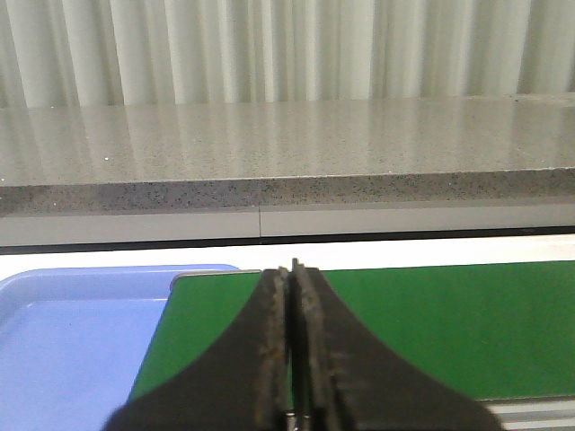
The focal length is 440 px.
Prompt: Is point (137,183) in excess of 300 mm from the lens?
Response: Yes.

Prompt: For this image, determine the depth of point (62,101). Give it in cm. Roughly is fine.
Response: 109 cm.

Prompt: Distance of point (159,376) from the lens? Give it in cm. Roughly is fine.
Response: 29 cm.

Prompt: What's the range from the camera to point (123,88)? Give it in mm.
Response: 1065 mm.

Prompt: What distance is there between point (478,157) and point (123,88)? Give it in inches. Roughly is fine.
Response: 33 in.

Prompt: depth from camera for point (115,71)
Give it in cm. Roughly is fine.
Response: 107 cm.

